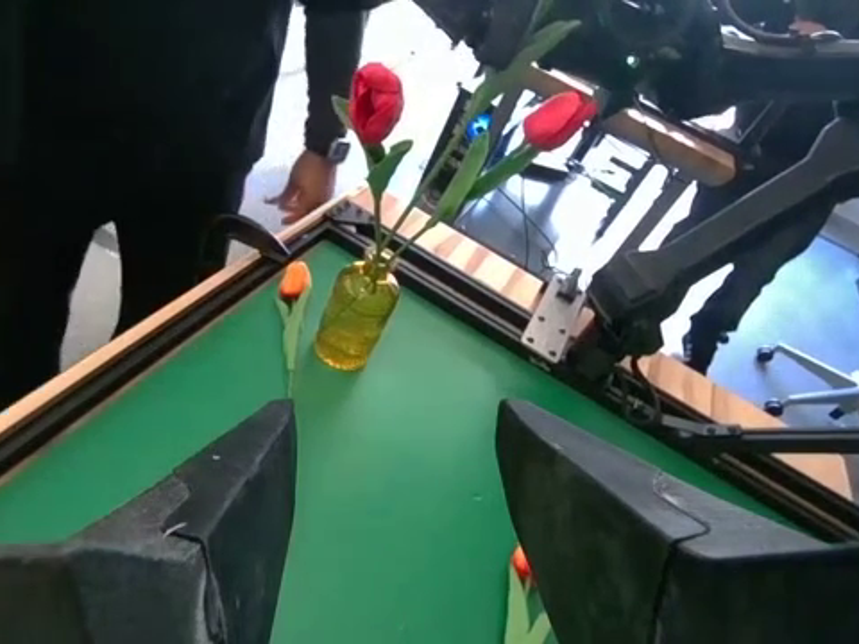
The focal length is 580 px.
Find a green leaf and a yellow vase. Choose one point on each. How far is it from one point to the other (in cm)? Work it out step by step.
Green leaf: at (471, 167), depth ≈ 42.9 cm
Yellow vase: at (364, 294), depth ≈ 54.9 cm
Gap in the image plane ≈ 11.6 cm
Depth gap = 54.9 − 42.9 = 12.0 cm
Straight-line distance = √(gap in the image plane² + depth gap²) = √(11.6² + 12.0²) = 16.7 cm
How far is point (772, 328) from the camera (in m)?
2.77
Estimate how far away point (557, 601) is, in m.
0.08
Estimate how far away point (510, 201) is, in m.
2.77
